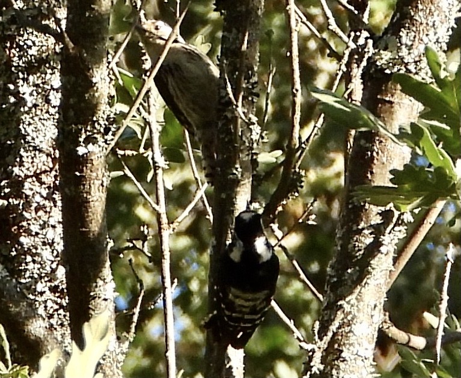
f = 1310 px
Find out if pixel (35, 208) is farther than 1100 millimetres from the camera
yes
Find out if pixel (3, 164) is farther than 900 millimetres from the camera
yes
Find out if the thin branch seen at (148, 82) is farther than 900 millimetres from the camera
yes
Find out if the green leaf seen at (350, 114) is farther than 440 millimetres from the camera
yes
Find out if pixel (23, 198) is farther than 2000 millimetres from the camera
no
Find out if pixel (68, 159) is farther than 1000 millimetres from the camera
yes
